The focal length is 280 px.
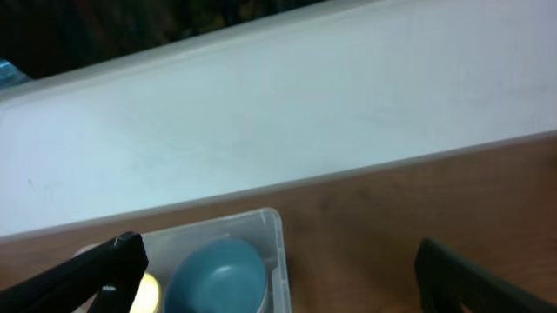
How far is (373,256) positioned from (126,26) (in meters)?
0.614

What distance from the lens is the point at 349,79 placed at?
540mm

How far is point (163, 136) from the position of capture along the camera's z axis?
599 millimetres

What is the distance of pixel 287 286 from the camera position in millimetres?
392

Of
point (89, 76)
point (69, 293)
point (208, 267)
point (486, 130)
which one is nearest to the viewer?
point (69, 293)

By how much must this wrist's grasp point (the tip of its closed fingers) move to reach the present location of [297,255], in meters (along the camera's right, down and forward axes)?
(0.042, 0.164, 0.467)

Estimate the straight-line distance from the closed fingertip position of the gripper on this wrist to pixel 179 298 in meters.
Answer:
0.433

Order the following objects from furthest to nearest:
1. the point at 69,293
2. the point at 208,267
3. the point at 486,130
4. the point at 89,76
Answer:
the point at 486,130 > the point at 89,76 > the point at 208,267 > the point at 69,293

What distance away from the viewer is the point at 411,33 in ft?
1.620

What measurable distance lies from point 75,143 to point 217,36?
1.298ft

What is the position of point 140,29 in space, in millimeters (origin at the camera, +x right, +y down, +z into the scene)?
(-243, -227, 504)

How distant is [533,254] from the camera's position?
45.8 cm

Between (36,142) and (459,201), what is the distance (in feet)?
2.946

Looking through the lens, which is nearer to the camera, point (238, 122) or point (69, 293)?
point (69, 293)

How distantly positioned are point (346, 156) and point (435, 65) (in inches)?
10.08

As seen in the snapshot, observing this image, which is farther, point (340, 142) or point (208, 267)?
point (340, 142)

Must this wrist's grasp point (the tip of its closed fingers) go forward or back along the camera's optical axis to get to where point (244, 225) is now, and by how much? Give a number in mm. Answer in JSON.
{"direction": "forward", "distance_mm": 394}

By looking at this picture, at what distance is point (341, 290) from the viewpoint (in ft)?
1.599

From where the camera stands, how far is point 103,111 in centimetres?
56.1

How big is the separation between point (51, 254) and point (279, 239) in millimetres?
682

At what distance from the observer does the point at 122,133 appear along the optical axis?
23.35 inches

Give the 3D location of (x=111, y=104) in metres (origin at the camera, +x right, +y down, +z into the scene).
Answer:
(-0.323, -0.100, 0.552)

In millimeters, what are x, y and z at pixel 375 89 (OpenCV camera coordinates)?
(196, -131, 555)

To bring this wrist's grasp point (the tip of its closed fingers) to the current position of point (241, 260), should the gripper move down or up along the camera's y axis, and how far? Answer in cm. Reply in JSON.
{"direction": "down", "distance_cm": 14.7}

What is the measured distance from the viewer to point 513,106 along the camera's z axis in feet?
1.940

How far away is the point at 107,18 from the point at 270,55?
294 millimetres
